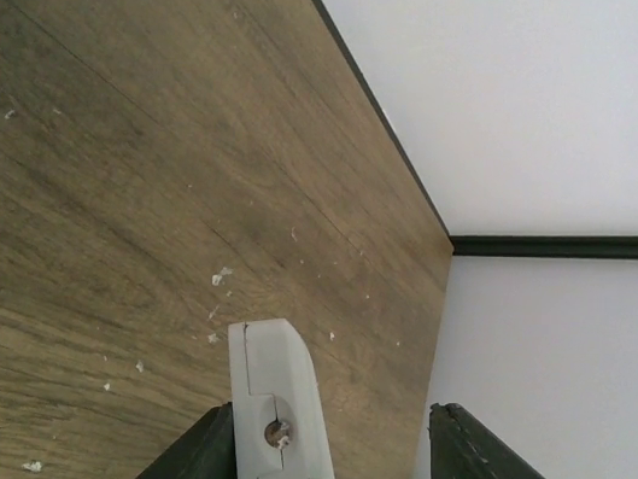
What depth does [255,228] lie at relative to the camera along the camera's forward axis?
1.288 feet

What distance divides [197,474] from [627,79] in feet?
1.90

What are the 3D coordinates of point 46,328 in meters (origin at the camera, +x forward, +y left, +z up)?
(0.251, 0.144, -0.047)

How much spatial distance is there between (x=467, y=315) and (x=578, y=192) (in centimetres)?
27.2

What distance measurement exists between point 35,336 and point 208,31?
0.23 metres

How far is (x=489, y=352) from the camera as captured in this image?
0.76 metres

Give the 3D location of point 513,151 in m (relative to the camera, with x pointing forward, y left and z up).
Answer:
(0.629, -0.261, 0.118)

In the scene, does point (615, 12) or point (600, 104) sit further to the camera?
point (600, 104)

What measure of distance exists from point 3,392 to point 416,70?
1.644 ft

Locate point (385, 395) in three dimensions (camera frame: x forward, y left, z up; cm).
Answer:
(60.1, -8.6, -20.2)

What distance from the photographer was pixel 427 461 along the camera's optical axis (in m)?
0.71

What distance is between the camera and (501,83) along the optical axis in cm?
53.8

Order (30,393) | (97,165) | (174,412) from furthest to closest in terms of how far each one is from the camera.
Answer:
(174,412) > (97,165) > (30,393)

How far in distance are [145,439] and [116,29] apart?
0.832 feet

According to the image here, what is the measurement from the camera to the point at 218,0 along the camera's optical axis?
0.36 metres

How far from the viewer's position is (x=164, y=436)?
1.026 feet

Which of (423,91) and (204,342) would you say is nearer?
(204,342)

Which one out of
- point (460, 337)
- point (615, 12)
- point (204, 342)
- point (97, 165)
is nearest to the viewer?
point (97, 165)

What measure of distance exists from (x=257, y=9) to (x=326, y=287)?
0.855ft

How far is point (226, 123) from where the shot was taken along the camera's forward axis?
36.5cm

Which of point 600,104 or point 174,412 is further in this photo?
point 600,104

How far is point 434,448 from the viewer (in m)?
0.09

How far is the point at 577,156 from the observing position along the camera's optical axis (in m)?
0.61
